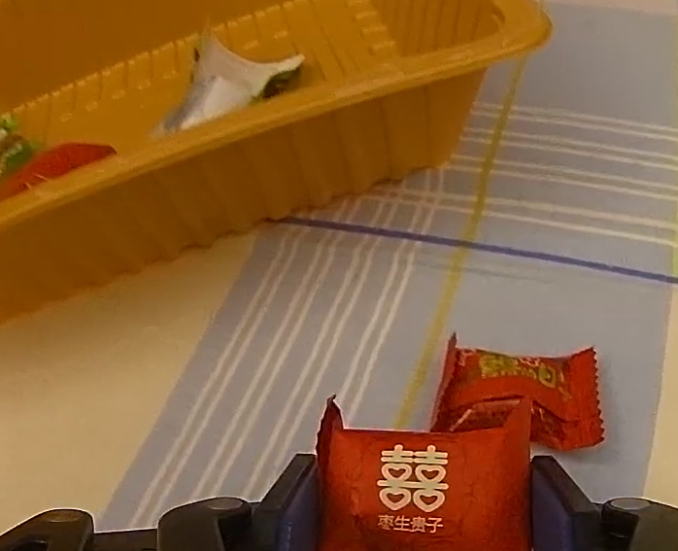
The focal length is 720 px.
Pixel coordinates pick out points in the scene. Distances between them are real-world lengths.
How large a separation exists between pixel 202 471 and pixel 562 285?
128 millimetres

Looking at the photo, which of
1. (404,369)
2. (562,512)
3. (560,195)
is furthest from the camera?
(560,195)

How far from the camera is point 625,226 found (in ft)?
0.78

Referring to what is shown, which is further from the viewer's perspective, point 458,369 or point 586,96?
point 586,96

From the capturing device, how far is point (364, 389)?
0.22 m

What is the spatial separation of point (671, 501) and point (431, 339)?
3.48 inches

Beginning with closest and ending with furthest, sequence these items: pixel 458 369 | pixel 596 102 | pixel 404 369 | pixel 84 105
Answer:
pixel 458 369, pixel 404 369, pixel 596 102, pixel 84 105

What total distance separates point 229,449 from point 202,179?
8.6 cm

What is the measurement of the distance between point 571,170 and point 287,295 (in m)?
0.12

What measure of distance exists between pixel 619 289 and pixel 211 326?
13.7 centimetres

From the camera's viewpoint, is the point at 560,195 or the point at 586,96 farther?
the point at 586,96

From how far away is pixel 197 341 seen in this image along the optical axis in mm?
244

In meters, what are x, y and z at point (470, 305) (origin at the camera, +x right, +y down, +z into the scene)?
(0.042, 0.010, 0.230)

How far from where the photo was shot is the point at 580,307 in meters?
0.22

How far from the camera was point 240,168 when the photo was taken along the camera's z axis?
0.764 feet

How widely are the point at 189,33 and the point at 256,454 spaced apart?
250mm

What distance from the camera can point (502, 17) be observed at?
22.0cm

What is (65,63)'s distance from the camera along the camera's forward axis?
1.205 ft

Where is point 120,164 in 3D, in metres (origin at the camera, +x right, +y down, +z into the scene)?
(-0.065, -0.033, 0.207)

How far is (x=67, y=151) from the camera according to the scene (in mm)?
276

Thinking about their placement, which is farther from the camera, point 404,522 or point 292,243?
point 292,243

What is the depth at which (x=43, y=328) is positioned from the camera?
26.3 centimetres

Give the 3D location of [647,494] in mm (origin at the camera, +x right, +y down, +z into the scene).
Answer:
(81, 58, 175)
